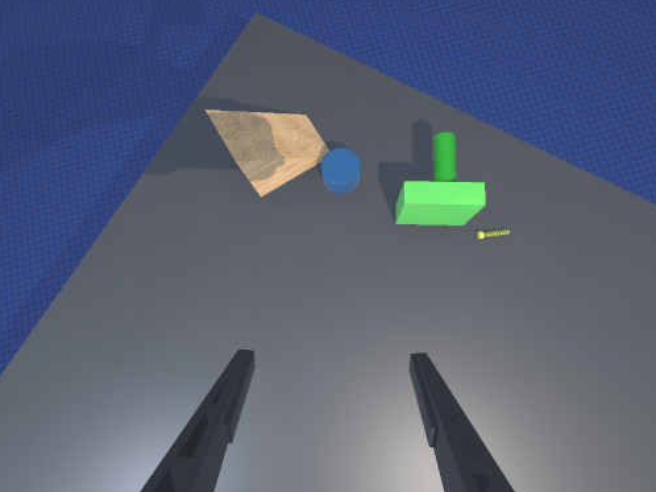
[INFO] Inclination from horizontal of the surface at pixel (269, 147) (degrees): 44°
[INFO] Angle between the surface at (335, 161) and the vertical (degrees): 90°
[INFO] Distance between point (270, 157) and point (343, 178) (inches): 3.3 in
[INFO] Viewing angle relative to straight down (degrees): 13°
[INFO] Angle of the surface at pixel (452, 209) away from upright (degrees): 2°
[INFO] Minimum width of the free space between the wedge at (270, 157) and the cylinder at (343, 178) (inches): 0.3 in
